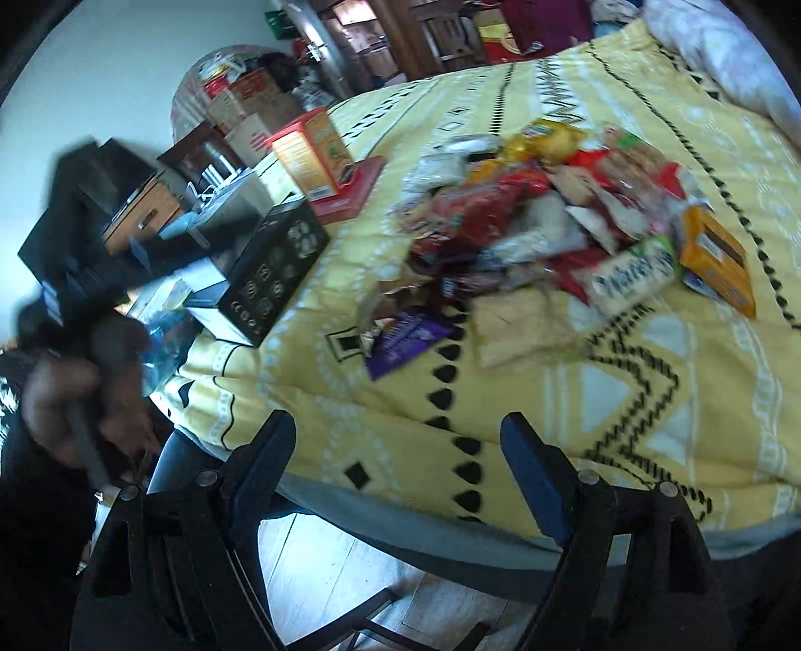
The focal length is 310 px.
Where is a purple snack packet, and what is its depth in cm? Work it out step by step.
Position in the image: (415, 331)
Edge pixels: (365, 361), (437, 315)
Span in the image = sqrt((437 - 365)^2 + (361 - 315)^2) = 85 px
Real span: about 6.7 cm
Distance = focal length * real span / span in the image = 310 * 6.7 / 85 = 24.4 cm
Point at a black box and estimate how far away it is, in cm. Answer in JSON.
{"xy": [240, 308], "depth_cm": 29.0}
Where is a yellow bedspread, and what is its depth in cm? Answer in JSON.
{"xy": [635, 414], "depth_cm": 13.6}
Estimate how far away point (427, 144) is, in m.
0.472
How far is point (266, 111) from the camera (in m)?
1.320
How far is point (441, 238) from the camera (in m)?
0.250
